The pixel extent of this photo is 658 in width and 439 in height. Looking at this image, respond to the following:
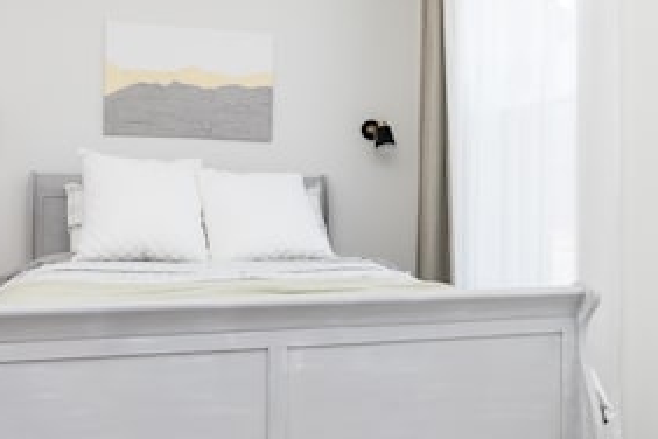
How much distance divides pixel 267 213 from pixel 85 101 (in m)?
1.18

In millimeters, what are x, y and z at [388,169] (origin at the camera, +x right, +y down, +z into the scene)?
(317, -282, 3831)

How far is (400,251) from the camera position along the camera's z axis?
12.6 ft

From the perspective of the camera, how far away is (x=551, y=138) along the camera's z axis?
267 cm

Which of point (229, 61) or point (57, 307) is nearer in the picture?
point (57, 307)

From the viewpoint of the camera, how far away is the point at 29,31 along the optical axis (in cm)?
327

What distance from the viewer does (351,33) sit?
374 centimetres

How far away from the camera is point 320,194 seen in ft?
11.8

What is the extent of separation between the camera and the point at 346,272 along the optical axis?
8.37 ft

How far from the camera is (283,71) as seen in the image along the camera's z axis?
3.63 metres

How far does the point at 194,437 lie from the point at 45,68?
2493 mm

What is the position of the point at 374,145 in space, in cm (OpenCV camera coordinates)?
(24, -41, 378)

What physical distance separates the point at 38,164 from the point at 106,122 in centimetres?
38

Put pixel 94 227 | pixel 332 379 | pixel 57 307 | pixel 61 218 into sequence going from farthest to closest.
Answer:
pixel 61 218, pixel 94 227, pixel 332 379, pixel 57 307

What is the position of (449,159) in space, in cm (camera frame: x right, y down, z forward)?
(57, -29, 335)

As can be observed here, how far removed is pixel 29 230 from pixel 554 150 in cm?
239

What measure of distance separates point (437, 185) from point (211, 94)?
123 cm

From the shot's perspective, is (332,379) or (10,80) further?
(10,80)

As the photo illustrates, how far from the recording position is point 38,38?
3.28 meters

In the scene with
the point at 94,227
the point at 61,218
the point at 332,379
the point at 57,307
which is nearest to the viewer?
the point at 57,307

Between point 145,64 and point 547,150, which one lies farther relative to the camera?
point 145,64

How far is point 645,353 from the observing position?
2289 millimetres

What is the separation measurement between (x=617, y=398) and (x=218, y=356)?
153 cm
